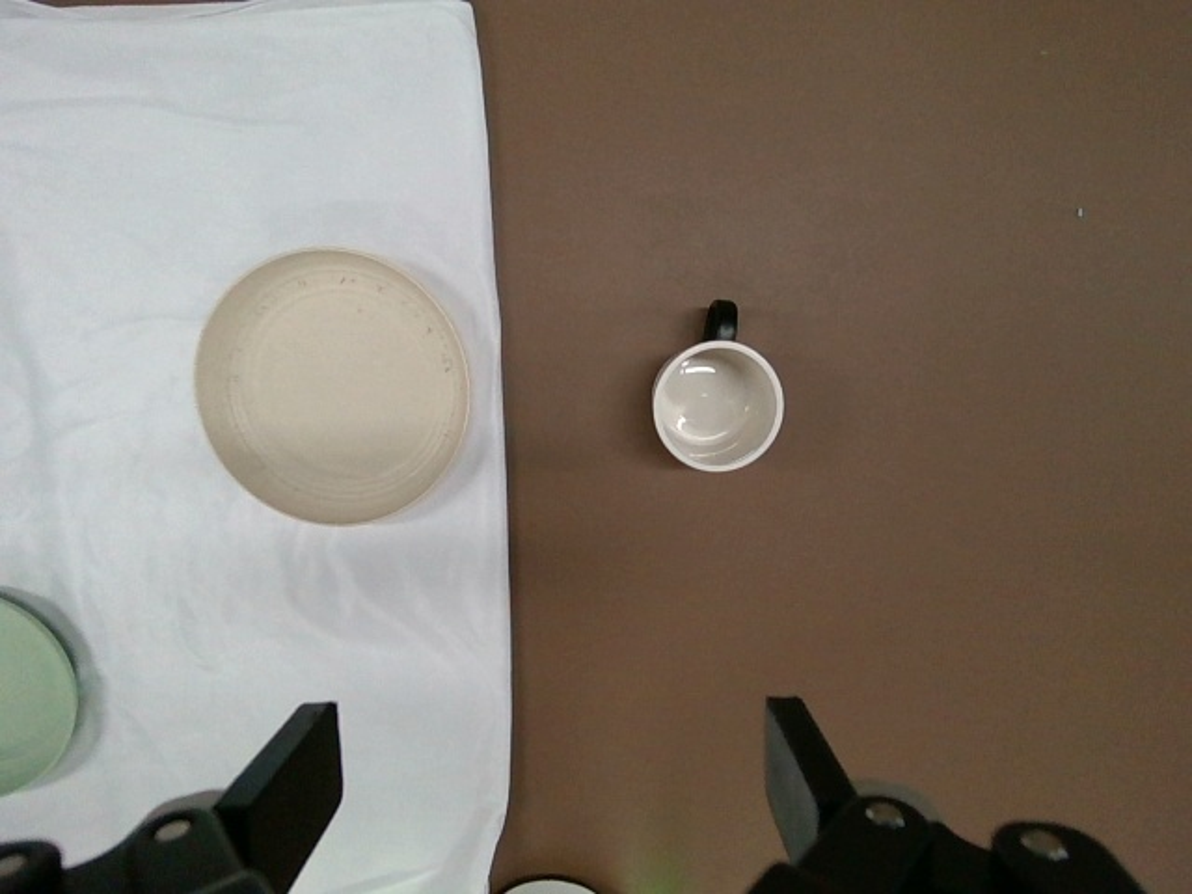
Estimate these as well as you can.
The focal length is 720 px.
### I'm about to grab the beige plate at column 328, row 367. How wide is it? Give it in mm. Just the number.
221

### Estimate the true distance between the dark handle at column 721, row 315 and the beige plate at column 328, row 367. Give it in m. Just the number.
0.325

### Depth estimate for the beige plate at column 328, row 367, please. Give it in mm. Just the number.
600

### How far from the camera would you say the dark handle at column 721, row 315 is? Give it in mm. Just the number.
558

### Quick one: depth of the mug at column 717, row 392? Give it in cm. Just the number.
60.3

